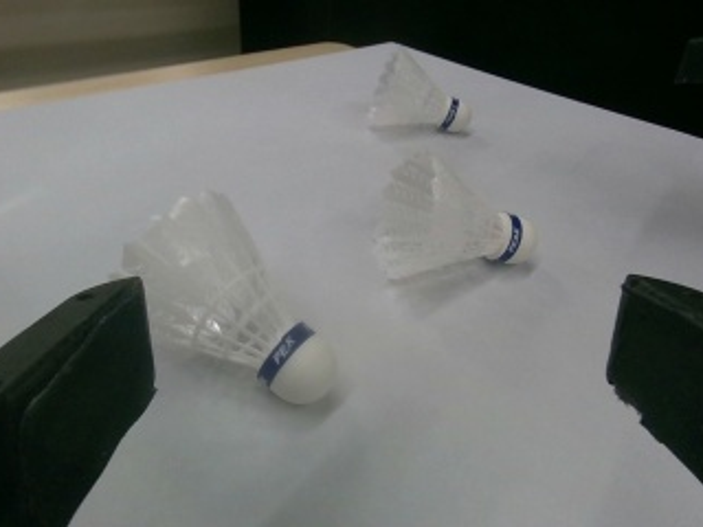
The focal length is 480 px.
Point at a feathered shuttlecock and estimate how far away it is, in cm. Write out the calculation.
Position in the image: (440, 229)
Edge pixels: (444, 166), (457, 260)
Apparent size = sqrt((457 - 444)**2 + (260 - 166)**2) = 95 px
Real size ~ 4.7 cm
Distance = focal length * real size / apparent size = 480 * 4.7 / 95 = 23.7 cm
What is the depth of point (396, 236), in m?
0.259
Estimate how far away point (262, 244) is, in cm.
25.3
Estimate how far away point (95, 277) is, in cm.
22.1
